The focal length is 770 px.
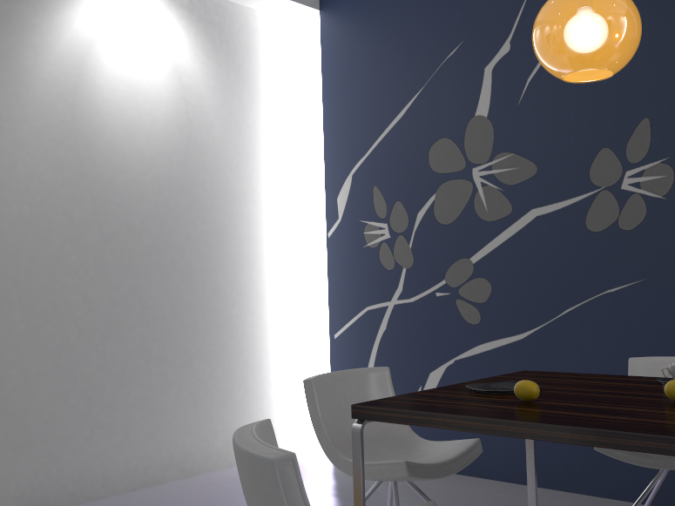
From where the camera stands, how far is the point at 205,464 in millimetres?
5056

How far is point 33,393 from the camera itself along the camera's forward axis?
4270 mm

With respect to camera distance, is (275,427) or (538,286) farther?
(275,427)

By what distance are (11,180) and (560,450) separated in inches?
132

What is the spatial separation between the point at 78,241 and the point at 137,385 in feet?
3.07

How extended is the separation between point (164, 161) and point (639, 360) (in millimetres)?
3075

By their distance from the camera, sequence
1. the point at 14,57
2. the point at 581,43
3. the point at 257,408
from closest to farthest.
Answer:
the point at 581,43, the point at 14,57, the point at 257,408

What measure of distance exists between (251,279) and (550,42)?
3313mm

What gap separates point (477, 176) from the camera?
4673 mm

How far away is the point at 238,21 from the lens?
5466 mm

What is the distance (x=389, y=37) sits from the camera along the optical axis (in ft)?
17.0

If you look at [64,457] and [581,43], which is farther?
[64,457]

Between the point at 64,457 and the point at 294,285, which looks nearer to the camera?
the point at 64,457

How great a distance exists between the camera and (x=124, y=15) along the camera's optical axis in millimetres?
4805

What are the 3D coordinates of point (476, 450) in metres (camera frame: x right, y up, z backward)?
(0.58, -0.82, -3.17)

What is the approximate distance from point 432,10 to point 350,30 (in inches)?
28.0

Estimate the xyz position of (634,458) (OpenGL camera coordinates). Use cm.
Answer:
(119, -82, -305)

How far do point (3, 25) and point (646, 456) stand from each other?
12.7 feet

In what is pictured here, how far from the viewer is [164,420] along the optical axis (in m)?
4.85

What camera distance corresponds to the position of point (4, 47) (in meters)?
4.26

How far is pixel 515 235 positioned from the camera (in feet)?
14.7

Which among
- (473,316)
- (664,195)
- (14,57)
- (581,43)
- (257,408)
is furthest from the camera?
(257,408)

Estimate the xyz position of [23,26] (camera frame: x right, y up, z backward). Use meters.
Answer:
(-1.73, 1.25, -4.35)
